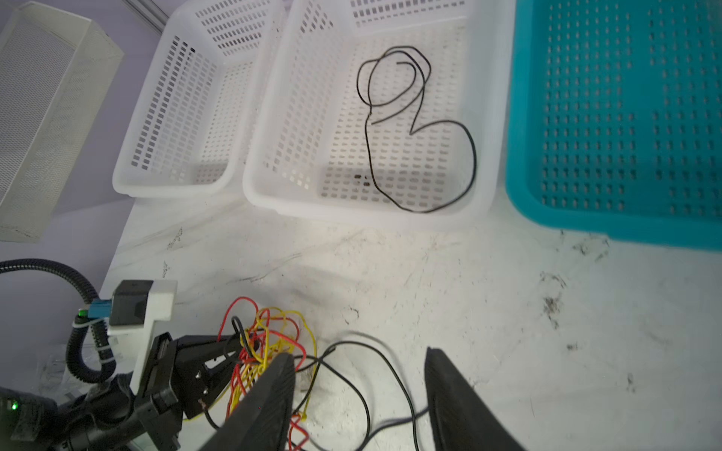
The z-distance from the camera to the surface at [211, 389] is 10.8 inches.
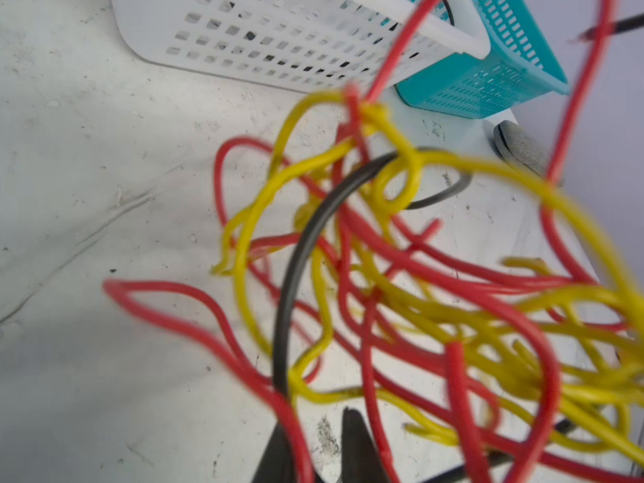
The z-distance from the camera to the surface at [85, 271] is 5.6 inches.
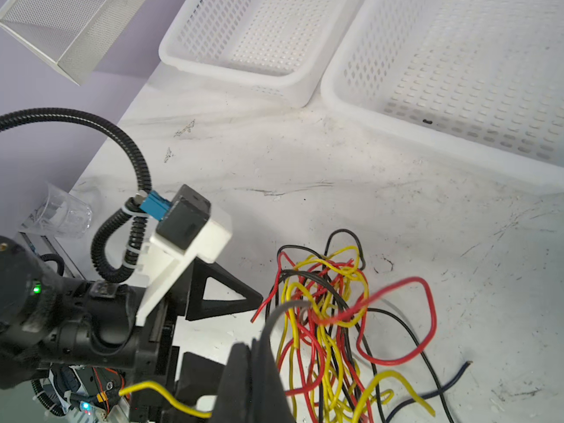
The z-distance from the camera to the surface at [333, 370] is 11.9 inches.
